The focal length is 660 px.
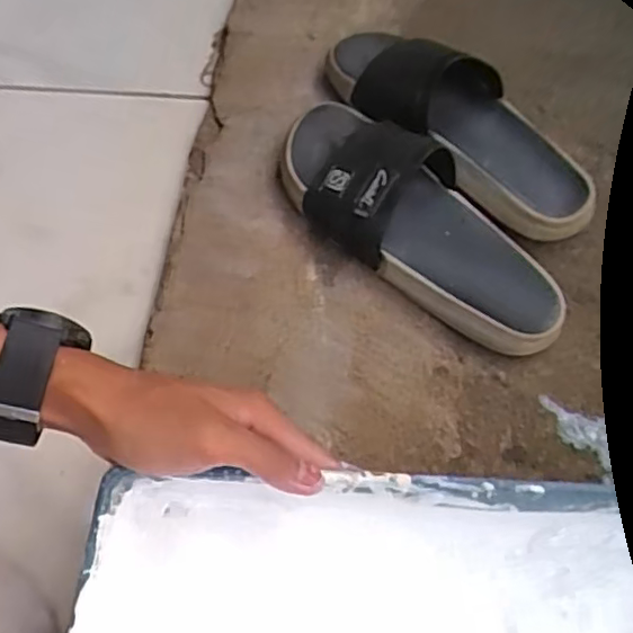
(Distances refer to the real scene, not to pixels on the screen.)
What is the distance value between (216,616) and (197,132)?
409mm

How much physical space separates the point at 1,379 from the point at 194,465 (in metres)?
0.101

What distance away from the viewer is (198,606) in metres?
0.348

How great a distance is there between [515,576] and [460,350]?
16.5 cm

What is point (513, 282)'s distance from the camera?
19.20 inches

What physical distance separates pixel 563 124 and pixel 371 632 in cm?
49.0

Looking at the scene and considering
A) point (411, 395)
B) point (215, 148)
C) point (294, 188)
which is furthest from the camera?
point (215, 148)

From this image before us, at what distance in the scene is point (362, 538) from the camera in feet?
1.216

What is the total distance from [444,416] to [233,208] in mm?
233

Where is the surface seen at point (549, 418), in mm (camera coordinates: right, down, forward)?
(165, 72, 471)

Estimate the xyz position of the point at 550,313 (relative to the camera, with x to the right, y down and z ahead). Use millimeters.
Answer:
(170, -2, 482)

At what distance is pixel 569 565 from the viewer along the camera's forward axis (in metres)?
0.387

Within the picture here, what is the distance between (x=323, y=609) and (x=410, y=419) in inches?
5.68

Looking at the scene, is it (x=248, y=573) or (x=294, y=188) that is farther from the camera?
(x=294, y=188)

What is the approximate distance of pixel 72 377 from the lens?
32.1 centimetres

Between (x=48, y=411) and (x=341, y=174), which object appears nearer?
(x=48, y=411)

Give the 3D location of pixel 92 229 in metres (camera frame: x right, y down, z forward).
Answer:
(-0.190, -0.074, 0.563)

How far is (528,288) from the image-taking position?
0.490 metres

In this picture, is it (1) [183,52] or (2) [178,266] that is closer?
(2) [178,266]

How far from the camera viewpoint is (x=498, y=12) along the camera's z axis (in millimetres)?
676

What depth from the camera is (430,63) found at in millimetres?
546

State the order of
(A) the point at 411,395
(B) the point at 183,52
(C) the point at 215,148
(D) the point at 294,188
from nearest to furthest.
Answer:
1. (A) the point at 411,395
2. (D) the point at 294,188
3. (C) the point at 215,148
4. (B) the point at 183,52

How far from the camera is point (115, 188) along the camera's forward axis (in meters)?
0.588
